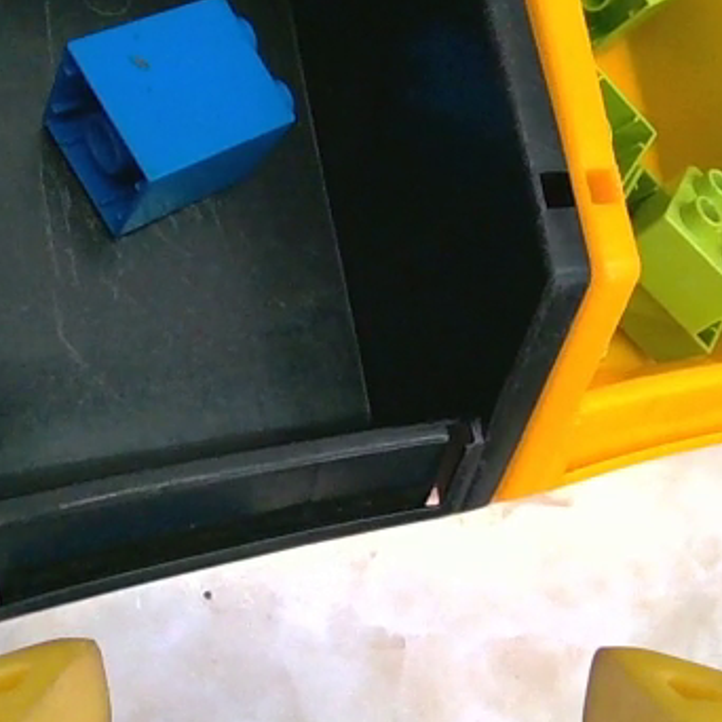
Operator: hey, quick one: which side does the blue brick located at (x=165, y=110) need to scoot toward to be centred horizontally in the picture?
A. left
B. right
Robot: B
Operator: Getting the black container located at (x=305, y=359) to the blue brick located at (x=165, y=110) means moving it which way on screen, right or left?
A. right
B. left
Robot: B
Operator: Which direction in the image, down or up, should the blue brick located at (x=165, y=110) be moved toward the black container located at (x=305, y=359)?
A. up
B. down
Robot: B
